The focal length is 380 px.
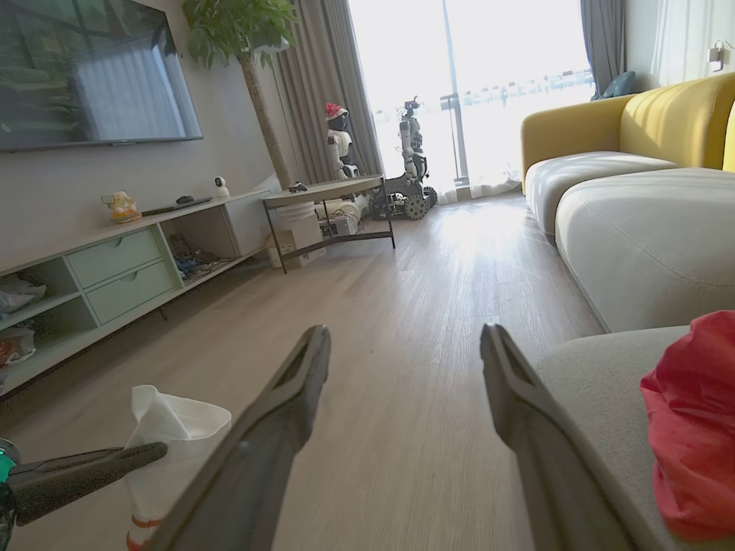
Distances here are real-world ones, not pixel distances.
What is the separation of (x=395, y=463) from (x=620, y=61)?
3.722m

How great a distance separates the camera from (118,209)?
1.873 m

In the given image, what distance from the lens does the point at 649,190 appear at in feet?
3.234

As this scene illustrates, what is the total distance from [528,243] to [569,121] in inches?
43.91

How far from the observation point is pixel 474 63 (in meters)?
3.385

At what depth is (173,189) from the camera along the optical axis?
2.313 metres

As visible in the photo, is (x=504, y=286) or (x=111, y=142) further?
(x=111, y=142)

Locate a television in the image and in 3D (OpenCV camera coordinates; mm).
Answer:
(65, 69), at (-1362, -933, 1781)

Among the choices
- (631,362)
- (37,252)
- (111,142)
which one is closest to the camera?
(631,362)

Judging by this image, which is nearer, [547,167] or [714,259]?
[714,259]

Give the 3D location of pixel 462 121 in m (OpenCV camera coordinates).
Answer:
(0.913, -1.489, 3.576)

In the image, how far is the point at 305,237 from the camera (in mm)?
2461

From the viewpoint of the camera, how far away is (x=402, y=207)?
330.7 centimetres

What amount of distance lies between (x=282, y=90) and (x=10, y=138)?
2.365 meters

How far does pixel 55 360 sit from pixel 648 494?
5.516 feet

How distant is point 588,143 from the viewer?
2376mm

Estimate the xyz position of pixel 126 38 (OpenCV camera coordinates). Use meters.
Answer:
(-1.282, -1.267, 2.091)

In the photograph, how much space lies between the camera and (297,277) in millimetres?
2251
